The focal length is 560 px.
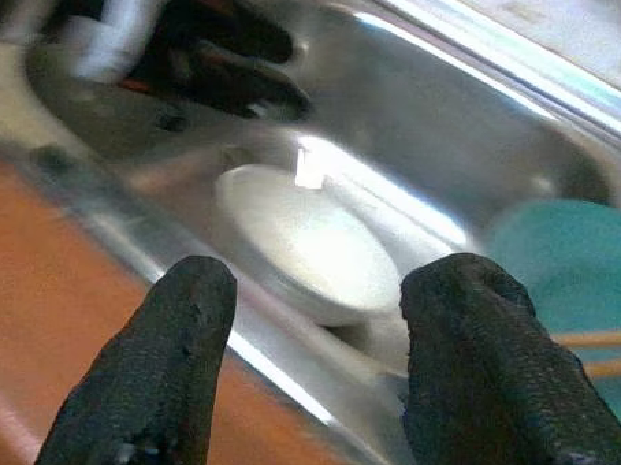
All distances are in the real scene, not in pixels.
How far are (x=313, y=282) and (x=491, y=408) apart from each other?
35.6 centimetres

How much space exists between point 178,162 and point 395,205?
0.22 metres

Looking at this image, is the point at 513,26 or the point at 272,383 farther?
the point at 513,26

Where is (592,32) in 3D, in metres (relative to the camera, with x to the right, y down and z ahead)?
(0.264, -0.188, 0.527)

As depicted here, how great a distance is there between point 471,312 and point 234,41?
220 mm

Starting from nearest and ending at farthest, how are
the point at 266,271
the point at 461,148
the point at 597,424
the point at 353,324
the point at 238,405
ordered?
1. the point at 597,424
2. the point at 238,405
3. the point at 266,271
4. the point at 353,324
5. the point at 461,148

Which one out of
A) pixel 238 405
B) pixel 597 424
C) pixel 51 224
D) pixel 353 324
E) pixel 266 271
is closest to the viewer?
pixel 597 424

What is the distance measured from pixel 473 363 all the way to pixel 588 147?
1.474 feet

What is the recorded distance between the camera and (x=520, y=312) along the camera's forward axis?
0.266 ft

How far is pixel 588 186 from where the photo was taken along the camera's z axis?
0.44 meters

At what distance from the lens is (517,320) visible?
0.253 feet

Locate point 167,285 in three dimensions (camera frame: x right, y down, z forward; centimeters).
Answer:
(-2.3, 0.8, 8.7)

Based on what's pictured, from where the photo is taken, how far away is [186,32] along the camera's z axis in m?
0.24

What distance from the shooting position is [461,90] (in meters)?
0.51

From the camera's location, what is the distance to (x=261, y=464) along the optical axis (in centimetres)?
16.5

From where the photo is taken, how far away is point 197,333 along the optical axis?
7.5 cm

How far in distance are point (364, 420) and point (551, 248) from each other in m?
0.12

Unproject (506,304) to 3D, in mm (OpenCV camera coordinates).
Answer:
(29, 11, 83)

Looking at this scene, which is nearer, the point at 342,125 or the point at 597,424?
the point at 597,424

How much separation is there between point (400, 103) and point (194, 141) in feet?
0.66

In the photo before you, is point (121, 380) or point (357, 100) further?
point (357, 100)

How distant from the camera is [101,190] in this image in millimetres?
219

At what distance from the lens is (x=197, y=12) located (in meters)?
0.24
